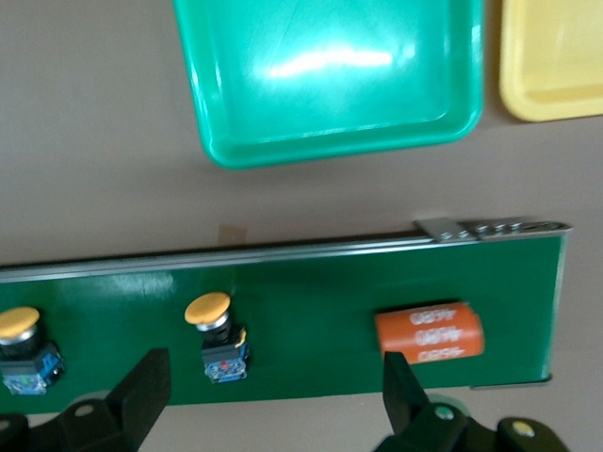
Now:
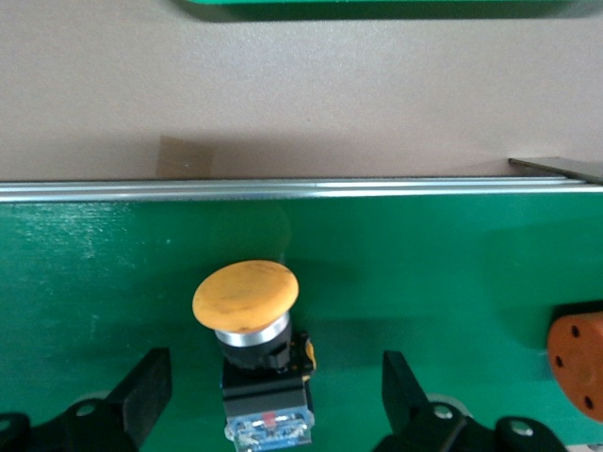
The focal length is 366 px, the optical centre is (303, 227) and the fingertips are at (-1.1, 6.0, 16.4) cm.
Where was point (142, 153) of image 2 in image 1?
[210, 233]
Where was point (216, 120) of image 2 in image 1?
[249, 213]
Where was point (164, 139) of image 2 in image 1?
[221, 226]
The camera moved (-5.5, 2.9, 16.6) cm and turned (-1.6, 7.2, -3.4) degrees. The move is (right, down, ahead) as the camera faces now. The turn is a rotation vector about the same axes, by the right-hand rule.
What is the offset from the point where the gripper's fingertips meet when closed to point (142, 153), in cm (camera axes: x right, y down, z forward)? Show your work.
Match in image 1: (210, 233)
Lens distortion: small
Corrected for the turn = (210, 233) rotated by (1.6, -7.2, 3.4) degrees = (159, 216)
Parallax in y = 216 - 153 = 63 px
Pixels from centre = 216 - 227 = -11 px
Depth = (focal length * move down - pixels from centre * move ahead) / parallax = (366 * 2.9 - (-11) * 16.6) / 63 = (1061.4 - (-182.6)) / 63 = 1244 / 63 = 19.7 cm
Right of the camera = (x - centre x) * depth / focal length = (142 - 303) * 19.7 / 366 = -8.7 cm
Down from the camera = (y - centre y) * depth / focal length = (153 - 227) * 19.7 / 366 = -4.0 cm
Offset = (right, down, depth) - fingertips = (-8.7, -4.0, 19.7) - (-1.1, 6.0, 16.4) = (-7.6, -10.0, 3.3) cm
Would closing now pinch that exact spot? no
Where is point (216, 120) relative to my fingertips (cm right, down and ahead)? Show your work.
Match in image 1: (249, 213)
Lens distortion: small
Corrected for the turn = (249, 213) rotated by (1.6, -7.2, 3.4) degrees = (202, 198)
Parallax in y = 198 - 120 = 78 px
Pixels from centre = 198 - 227 = -29 px
Depth = (focal length * move down - pixels from centre * move ahead) / parallax = (366 * 2.9 - (-29) * 16.6) / 78 = (1061.4 - (-481.4)) / 78 = 1542.8 / 78 = 19.8 cm
Right of the camera = (x - centre x) * depth / focal length = (216 - 303) * 19.8 / 366 = -4.7 cm
Down from the camera = (y - centre y) * depth / focal length = (120 - 227) * 19.8 / 366 = -5.8 cm
Offset = (right, down, depth) - fingertips = (-4.7, -5.8, 19.8) - (-1.1, 6.0, 16.4) = (-3.6, -11.8, 3.4) cm
Would closing now pinch that exact spot? no
